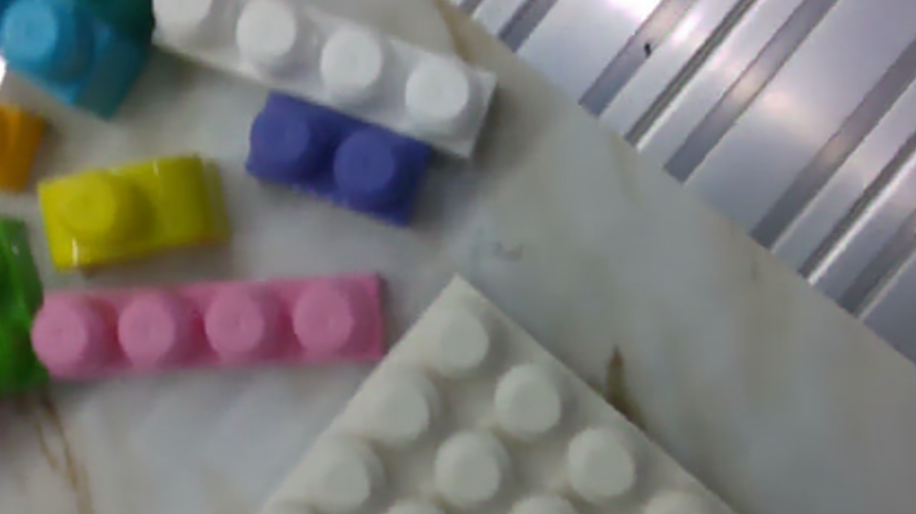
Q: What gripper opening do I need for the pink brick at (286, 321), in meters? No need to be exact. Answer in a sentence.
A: The span of the pink brick at (286, 321) from edge to edge is 0.03 meters.
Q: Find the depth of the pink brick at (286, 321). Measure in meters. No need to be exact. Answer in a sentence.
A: The pink brick at (286, 321) sits 0.36 meters from the camera.
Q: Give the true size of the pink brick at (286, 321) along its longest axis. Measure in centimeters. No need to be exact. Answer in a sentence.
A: At its longest, the pink brick at (286, 321) measures roughly 12 centimeters.
